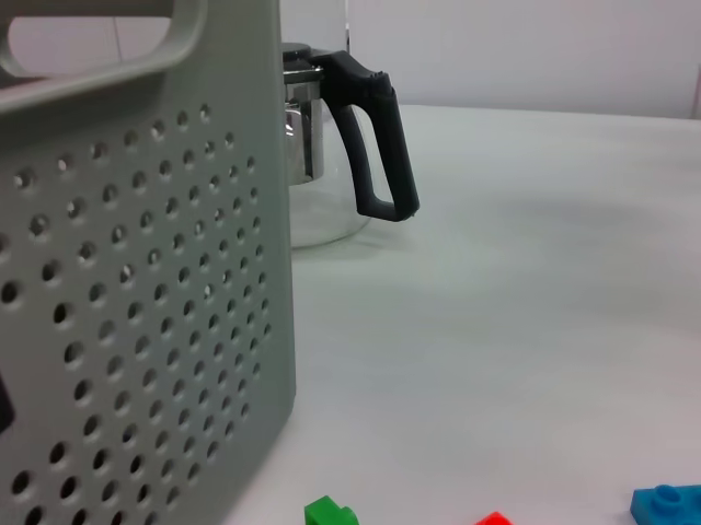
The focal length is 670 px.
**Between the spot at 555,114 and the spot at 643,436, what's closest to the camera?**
the spot at 643,436

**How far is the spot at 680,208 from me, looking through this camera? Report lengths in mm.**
approximately 481 mm

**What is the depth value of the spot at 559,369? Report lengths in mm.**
approximately 312 mm

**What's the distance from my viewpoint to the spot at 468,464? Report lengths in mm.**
approximately 258 mm

